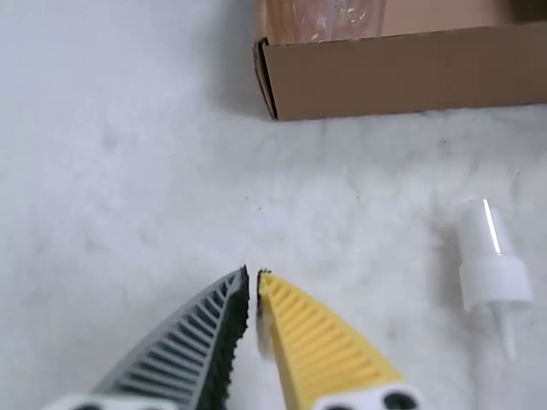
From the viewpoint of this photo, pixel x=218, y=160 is 19.4 cm away.
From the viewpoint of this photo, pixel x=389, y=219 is 17.0 cm away.
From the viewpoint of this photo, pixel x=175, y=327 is 9.9 cm away.
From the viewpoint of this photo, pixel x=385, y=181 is 17.8 cm away.
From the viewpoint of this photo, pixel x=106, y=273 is 17.5 cm away.
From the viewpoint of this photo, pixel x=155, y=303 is 16.7 cm away.
